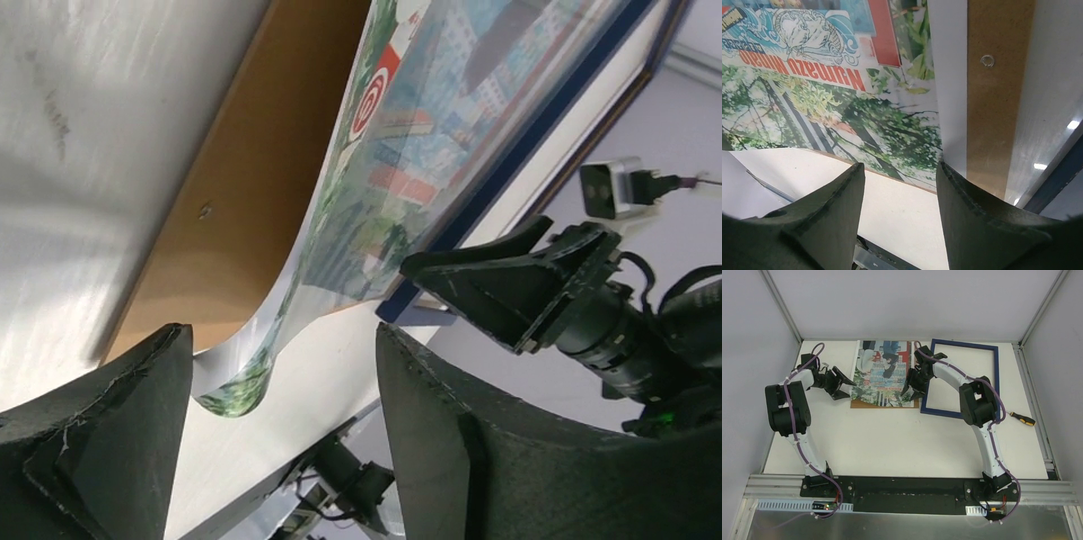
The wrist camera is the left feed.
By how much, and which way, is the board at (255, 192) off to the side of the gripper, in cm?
1.1 centimeters left
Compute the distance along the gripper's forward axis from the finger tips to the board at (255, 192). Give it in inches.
2.2 inches
